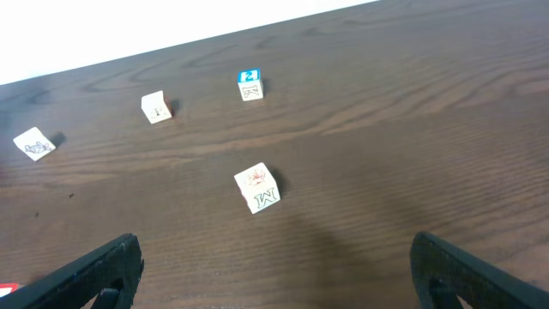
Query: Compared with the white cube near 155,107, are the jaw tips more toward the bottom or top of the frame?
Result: Bottom.
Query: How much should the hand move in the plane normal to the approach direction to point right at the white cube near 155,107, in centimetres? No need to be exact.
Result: 16 centimetres left, 3 centimetres down.
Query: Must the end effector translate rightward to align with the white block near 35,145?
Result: No.
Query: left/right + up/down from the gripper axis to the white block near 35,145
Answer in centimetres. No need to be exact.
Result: 32 centimetres left, 7 centimetres down.
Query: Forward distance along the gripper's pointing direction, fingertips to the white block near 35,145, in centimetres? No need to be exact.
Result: 27 centimetres forward.
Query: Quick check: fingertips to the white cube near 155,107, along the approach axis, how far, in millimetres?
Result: 295 millimetres forward.
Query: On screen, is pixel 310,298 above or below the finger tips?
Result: Below.
